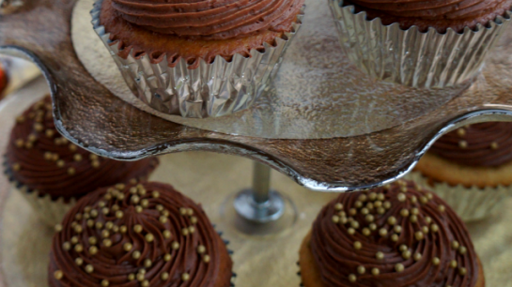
The depth at the silver foil cupcake liner seen at 197,81 is 43.5 cm.
